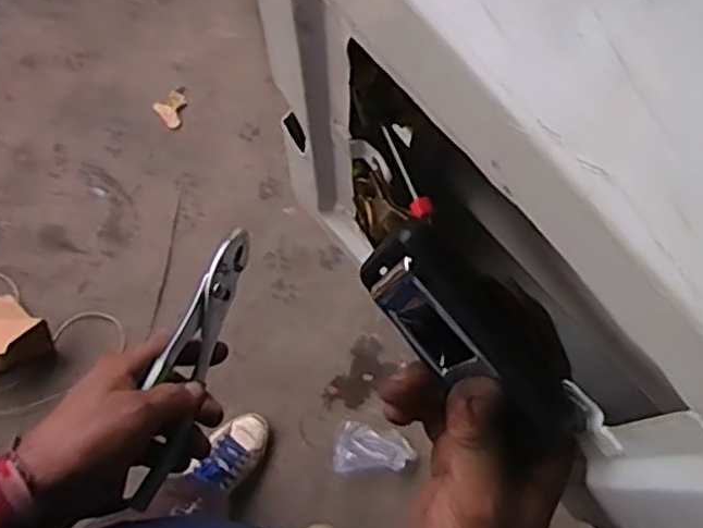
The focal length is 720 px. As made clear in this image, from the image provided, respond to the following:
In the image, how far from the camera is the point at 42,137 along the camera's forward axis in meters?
1.605

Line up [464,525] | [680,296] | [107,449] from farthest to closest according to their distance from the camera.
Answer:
[107,449]
[464,525]
[680,296]

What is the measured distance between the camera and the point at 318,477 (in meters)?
1.418

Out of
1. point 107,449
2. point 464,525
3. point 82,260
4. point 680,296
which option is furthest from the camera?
point 82,260

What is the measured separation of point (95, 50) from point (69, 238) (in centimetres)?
45.3

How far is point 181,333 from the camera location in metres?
0.489

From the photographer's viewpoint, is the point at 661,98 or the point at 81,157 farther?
the point at 81,157

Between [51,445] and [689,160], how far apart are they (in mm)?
365

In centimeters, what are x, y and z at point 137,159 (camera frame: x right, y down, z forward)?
(-47.4, -23.1, 159.9)

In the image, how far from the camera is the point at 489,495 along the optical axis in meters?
0.284

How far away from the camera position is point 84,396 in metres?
0.430

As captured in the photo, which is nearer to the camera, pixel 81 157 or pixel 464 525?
pixel 464 525

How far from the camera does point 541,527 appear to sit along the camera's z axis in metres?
0.306

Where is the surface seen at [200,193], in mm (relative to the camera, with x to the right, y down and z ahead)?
(-324, -152, 1547)

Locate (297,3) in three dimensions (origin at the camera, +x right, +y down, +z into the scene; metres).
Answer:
(-0.017, -0.084, 0.233)

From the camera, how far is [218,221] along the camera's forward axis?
4.984 feet

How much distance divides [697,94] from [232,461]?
4.241 feet

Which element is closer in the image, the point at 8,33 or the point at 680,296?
the point at 680,296

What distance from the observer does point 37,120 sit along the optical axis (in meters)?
1.616

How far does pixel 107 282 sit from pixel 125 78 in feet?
1.553

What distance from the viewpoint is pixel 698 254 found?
14.9cm

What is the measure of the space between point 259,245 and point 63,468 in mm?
1106

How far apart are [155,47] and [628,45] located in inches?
65.28
